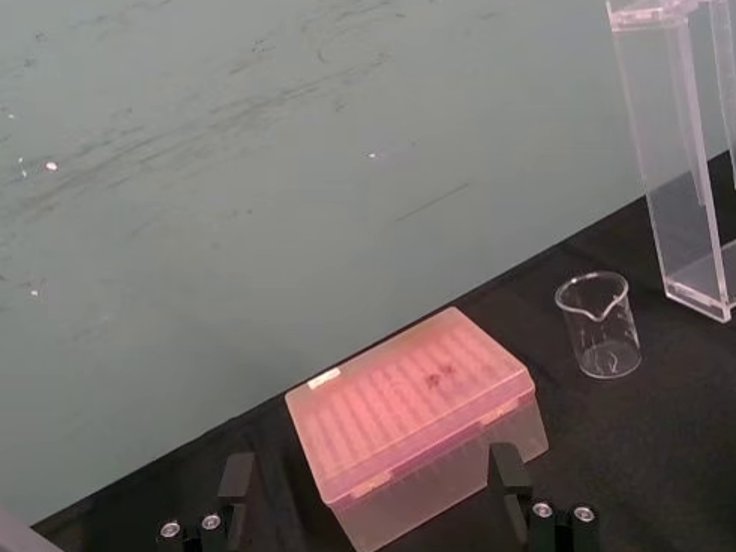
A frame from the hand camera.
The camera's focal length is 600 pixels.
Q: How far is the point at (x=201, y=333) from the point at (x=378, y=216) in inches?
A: 9.5
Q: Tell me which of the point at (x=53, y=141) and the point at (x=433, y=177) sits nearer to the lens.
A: point at (x=53, y=141)
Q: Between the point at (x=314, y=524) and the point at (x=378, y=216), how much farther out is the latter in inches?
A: 13.7
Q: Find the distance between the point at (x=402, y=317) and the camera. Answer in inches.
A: 29.5
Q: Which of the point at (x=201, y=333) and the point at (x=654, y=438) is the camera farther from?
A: point at (x=201, y=333)
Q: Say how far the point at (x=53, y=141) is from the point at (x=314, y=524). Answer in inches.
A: 17.2
